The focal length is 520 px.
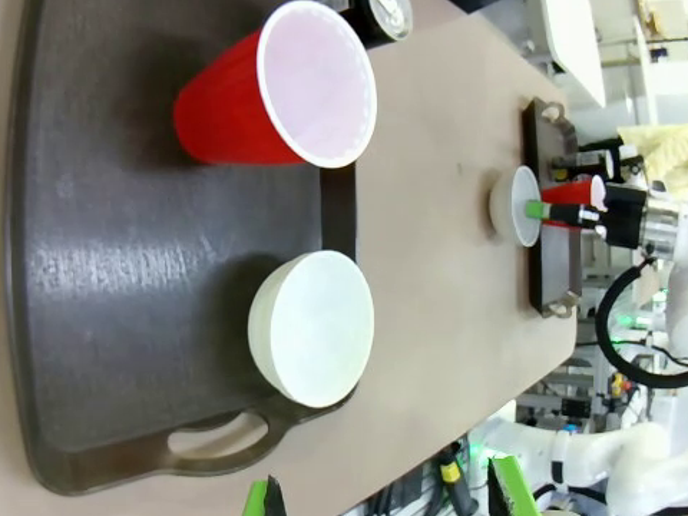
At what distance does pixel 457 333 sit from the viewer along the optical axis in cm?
67.6

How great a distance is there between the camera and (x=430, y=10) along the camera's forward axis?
63.7 centimetres

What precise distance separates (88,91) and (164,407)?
0.223m

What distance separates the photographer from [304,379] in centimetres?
36.8

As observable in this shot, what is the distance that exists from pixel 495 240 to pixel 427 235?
0.647 ft

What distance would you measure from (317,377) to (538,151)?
64.9 cm

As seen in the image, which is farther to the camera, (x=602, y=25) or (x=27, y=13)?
(x=602, y=25)

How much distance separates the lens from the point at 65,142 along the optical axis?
0.932ft

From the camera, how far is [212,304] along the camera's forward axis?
0.383 metres

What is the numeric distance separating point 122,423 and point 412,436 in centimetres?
37.3

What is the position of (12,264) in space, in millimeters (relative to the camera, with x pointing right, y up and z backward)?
(-188, -1, -253)

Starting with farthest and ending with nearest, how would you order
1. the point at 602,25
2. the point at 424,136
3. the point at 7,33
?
the point at 602,25 → the point at 424,136 → the point at 7,33

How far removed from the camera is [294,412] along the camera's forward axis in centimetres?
41.9

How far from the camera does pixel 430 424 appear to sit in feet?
2.036

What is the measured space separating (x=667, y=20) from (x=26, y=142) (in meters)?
4.179

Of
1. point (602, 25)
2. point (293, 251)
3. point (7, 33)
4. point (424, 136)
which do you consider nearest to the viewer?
point (7, 33)

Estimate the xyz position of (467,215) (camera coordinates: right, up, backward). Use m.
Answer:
(0.169, 0.059, -0.698)

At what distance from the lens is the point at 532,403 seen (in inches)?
113.52

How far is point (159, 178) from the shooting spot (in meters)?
0.343

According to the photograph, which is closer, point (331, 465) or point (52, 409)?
point (52, 409)

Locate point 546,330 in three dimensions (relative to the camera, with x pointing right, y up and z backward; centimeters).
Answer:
(39.8, -13.8, -96.0)

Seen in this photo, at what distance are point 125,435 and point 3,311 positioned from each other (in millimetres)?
120
